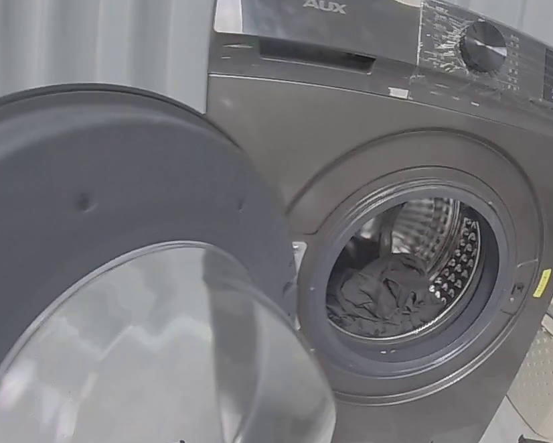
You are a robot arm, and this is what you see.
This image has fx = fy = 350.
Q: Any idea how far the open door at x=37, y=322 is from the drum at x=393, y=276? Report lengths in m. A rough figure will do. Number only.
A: 0.62
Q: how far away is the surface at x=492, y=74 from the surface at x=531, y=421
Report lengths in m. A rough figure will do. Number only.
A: 0.89
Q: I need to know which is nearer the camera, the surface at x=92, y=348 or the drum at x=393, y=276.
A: surface at x=92, y=348
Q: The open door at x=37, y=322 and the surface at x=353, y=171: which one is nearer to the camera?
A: open door at x=37, y=322
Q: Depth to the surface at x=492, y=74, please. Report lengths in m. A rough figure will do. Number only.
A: 0.35
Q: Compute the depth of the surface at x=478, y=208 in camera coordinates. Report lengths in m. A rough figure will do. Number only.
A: 0.42
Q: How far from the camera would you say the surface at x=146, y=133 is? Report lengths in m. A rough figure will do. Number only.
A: 0.18
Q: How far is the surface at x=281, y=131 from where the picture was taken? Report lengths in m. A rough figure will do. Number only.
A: 0.38
